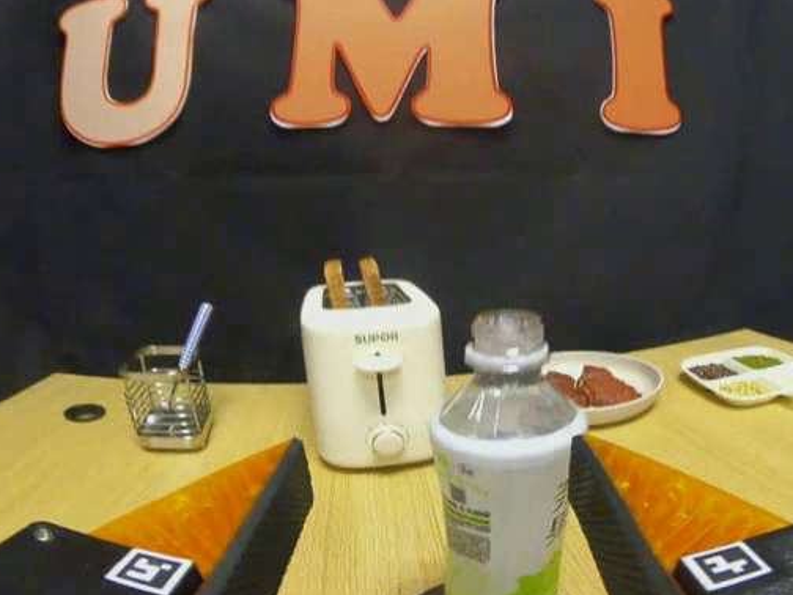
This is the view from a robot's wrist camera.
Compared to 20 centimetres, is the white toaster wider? Nope
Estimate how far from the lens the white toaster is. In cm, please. 37.5 centimetres
